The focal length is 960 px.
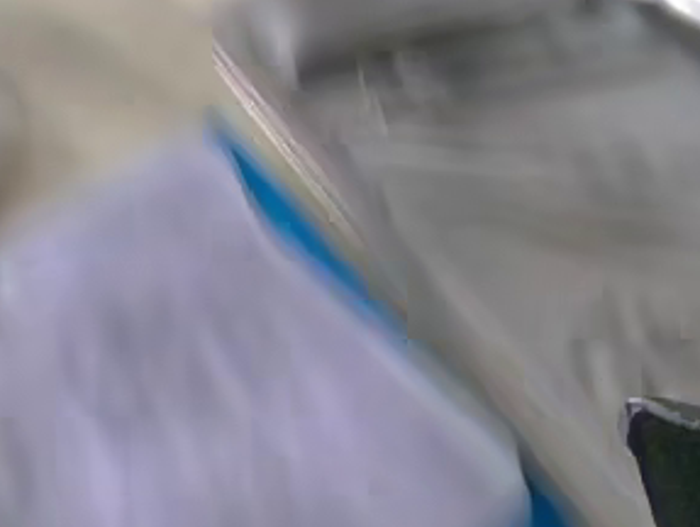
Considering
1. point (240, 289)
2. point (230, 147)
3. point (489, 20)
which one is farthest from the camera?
point (489, 20)

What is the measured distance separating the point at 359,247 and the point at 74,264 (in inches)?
3.28

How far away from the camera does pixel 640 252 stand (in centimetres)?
29.4

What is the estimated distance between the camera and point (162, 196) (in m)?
0.295

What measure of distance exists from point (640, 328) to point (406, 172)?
91 millimetres

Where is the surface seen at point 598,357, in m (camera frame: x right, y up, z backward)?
(0.064, -0.025, -0.259)

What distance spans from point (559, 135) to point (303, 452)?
170mm

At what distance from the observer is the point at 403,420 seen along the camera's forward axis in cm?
23.0

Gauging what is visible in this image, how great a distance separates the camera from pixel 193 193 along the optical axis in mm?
293

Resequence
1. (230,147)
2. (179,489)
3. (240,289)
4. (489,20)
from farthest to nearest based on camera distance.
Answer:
(489,20) → (230,147) → (240,289) → (179,489)

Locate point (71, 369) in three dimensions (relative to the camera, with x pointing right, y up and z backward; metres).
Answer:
(-0.071, -0.027, -0.239)

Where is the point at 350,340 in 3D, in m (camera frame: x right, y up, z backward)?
(0.000, -0.020, -0.250)

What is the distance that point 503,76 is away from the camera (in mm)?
372

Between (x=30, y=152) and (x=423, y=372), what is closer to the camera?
(x=423, y=372)

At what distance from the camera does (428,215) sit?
30.2 cm

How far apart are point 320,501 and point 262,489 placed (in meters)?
0.013

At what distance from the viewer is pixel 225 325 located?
250 millimetres

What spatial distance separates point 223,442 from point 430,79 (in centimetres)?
19.2

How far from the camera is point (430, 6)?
0.388 metres

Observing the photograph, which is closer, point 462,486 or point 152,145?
point 462,486

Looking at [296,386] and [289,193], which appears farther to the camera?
[289,193]

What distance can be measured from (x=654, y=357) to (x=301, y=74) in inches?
6.66

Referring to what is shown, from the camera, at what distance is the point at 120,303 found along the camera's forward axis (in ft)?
0.845
